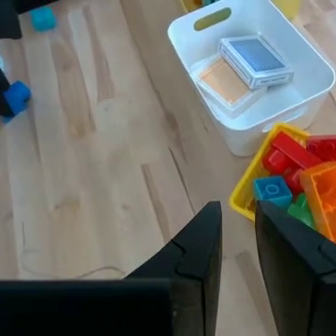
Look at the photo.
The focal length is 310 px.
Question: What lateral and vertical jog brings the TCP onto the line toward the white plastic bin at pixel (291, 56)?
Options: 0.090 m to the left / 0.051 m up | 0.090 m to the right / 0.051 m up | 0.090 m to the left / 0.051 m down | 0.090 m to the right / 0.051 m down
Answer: 0.090 m to the right / 0.051 m up

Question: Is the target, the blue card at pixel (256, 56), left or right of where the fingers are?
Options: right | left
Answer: right

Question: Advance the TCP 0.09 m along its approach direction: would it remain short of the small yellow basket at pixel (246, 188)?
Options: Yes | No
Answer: Yes

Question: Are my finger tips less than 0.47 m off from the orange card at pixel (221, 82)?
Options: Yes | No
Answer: Yes

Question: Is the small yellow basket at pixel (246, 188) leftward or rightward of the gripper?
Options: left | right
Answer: right

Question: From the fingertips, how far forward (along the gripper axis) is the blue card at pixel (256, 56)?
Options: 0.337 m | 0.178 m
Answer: 0.337 m

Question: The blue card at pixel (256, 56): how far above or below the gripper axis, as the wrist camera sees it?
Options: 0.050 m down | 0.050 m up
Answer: 0.050 m up

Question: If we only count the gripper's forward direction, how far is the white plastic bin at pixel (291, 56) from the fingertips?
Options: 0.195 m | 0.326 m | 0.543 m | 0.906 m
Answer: 0.326 m

